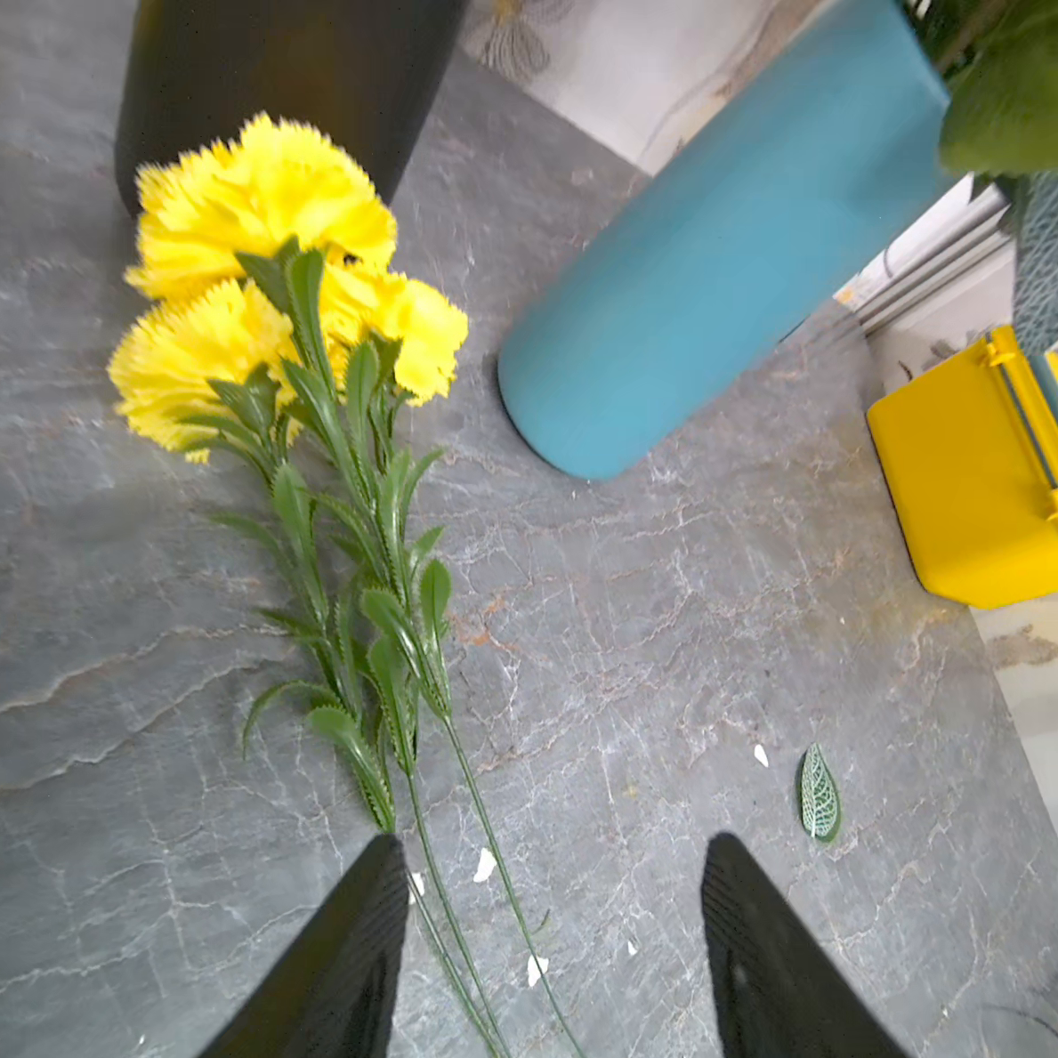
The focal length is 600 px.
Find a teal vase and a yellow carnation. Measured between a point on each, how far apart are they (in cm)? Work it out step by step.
Teal vase: pixel (809, 172), depth ≈ 20.0 cm
Yellow carnation: pixel (215, 335), depth ≈ 18.3 cm
Gap across the image ≈ 19.8 cm
Depth gap = 20.0 - 18.3 = 1.7 cm
Total distance = sqrt(gap across the image^2 + depth gap^2) = sqrt(19.8^2 + 1.7^2) = 19.9 cm
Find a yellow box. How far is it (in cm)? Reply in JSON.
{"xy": [1016, 505], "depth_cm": 51.4}
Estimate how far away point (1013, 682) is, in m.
0.65
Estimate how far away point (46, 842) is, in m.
0.16
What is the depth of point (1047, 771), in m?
0.62
